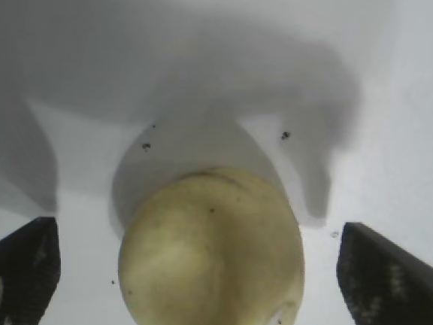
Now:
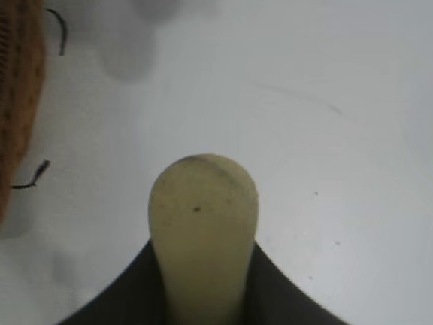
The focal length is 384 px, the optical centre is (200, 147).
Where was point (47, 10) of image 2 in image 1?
out of view
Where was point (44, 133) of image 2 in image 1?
out of view
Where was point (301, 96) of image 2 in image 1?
out of view
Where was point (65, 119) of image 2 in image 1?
out of view
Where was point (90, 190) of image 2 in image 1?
out of view
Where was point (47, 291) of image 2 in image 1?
out of view
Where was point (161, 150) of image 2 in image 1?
out of view
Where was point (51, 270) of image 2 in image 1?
out of view
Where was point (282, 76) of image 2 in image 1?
out of view
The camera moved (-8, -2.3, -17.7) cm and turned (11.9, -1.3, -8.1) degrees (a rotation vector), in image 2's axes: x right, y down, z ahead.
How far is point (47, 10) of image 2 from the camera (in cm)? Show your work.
Match in image 1: out of view, so can't triangulate
Depth by eye ≈ 29.8 cm
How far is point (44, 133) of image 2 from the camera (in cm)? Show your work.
Match in image 1: out of view, so can't triangulate
Depth by eye ≈ 30.9 cm
